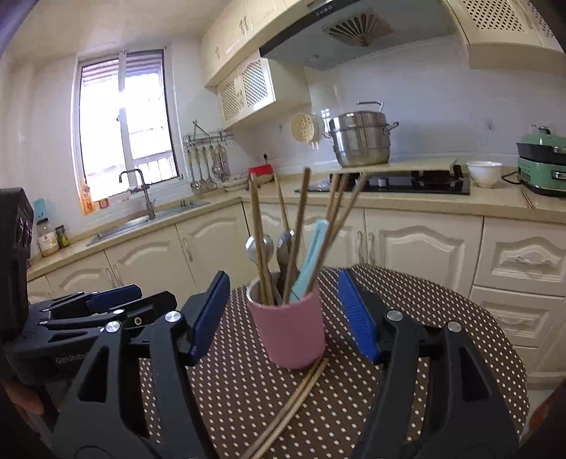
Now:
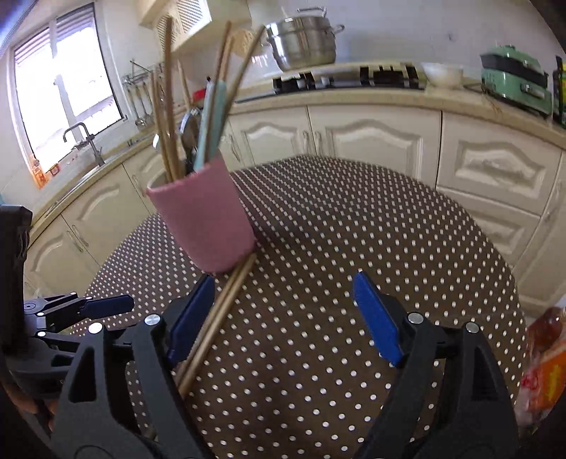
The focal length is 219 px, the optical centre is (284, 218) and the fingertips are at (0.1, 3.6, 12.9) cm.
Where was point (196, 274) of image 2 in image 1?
[270, 366]
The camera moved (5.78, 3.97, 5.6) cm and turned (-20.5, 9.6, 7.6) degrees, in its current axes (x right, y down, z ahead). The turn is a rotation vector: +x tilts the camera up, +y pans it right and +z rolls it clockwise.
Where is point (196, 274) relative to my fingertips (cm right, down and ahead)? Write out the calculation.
In image 1: (270, 366)
Lens distortion: too large to triangulate
Depth ≈ 22.4 cm
Right of the camera ≈ -9.7 cm
Down from the camera ≈ 6.2 cm
Offset = (right, down, depth) - fingertips = (-9.7, 6.2, 22.4) - (0.1, 3.6, 12.9) = (-9.8, 2.6, 9.5) cm
Between the fingers? no
